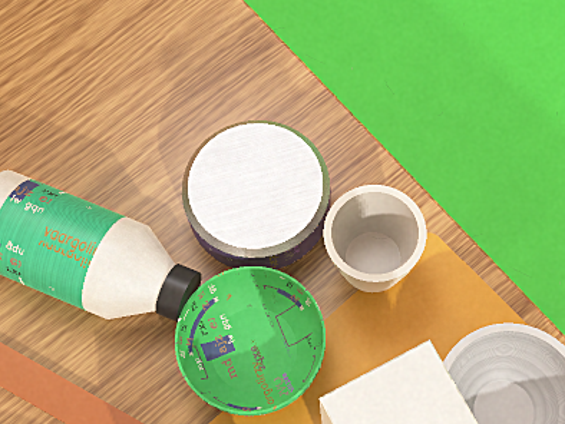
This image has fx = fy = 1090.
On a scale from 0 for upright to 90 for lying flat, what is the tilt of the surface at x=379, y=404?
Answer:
90°
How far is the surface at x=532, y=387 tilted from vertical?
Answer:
54°
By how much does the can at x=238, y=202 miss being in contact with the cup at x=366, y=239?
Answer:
0.01 m
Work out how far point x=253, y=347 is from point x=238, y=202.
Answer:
0.08 m
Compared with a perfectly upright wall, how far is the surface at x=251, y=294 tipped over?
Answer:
47°
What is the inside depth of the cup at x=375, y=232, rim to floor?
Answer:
0.04 m
